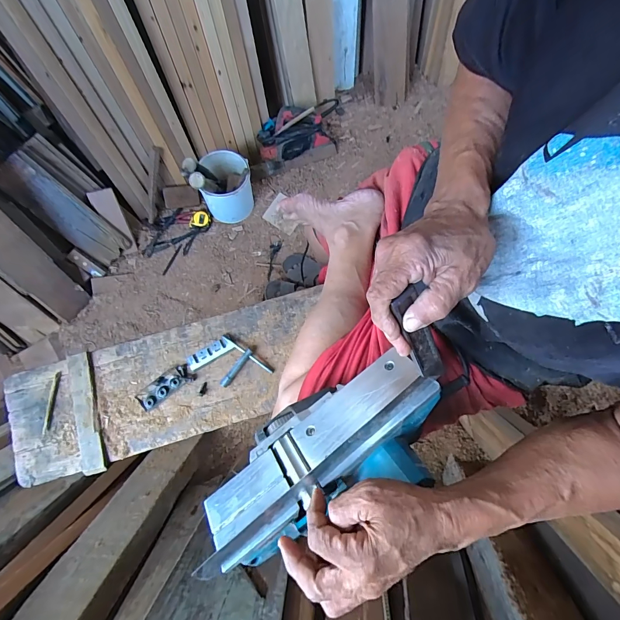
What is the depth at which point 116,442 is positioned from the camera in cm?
56.9

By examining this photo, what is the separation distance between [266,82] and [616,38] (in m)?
1.20

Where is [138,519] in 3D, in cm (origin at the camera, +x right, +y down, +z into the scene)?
(-36.9, 45.0, 74.1)

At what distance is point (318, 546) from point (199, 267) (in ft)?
3.64

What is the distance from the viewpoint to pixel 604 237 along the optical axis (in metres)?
0.24

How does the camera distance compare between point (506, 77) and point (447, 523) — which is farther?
point (506, 77)

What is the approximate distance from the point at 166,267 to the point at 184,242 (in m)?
0.11

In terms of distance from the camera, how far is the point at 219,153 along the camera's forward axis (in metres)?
1.15

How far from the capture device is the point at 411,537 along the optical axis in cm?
27.6

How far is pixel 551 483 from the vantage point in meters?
0.31

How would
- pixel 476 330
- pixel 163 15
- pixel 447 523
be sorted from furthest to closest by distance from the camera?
pixel 163 15, pixel 476 330, pixel 447 523

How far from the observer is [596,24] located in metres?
0.20

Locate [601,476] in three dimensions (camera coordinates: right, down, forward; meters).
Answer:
(0.258, 0.148, 0.307)

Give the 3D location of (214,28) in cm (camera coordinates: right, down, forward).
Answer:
(-25.7, -75.9, 93.1)

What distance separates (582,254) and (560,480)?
0.655 feet

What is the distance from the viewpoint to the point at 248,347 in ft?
1.94

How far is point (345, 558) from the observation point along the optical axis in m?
0.27

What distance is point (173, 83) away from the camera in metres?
1.02

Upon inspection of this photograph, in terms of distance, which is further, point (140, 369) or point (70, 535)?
point (70, 535)

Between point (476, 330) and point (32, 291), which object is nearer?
point (476, 330)

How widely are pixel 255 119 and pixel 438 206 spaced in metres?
1.14

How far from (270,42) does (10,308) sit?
1.15 metres

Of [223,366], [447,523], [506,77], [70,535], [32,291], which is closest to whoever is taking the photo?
[447,523]
